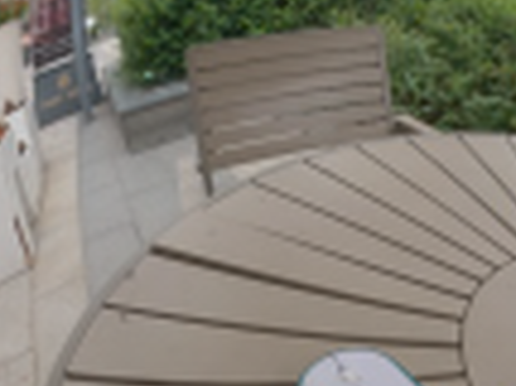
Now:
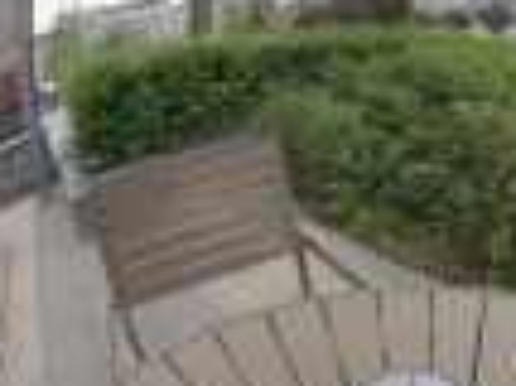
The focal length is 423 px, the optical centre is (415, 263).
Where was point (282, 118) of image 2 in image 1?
hidden
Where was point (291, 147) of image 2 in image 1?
hidden
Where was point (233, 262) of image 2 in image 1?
[326, 138]
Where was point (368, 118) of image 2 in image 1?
[433, 50]
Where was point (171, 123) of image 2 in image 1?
hidden
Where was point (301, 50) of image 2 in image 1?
out of view
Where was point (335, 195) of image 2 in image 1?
hidden
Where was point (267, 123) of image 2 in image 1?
hidden
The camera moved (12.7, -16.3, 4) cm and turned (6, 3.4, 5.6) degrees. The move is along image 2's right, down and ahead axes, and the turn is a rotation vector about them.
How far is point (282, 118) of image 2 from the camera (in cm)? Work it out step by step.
Same point in image 1: hidden, so can't triangulate
Depth by eye ≈ 249.7 cm
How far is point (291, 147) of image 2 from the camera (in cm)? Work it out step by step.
Same point in image 1: hidden, so can't triangulate
Depth by eye ≈ 250.2 cm
